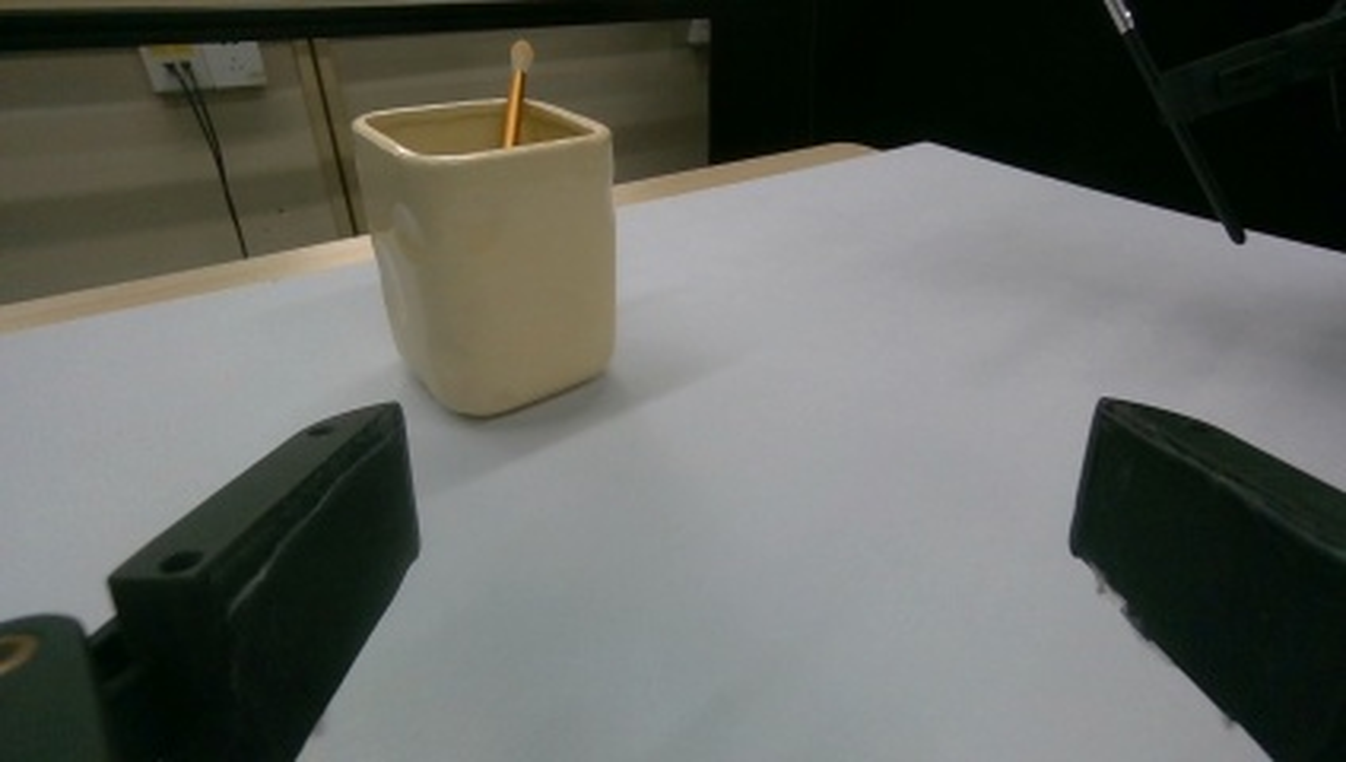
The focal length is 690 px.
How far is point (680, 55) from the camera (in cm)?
180.2
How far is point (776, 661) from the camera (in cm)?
19.9
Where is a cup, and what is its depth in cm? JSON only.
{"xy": [493, 227], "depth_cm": 24.2}
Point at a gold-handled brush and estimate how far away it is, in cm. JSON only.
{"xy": [522, 55], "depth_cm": 29.9}
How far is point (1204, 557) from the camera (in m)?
0.07
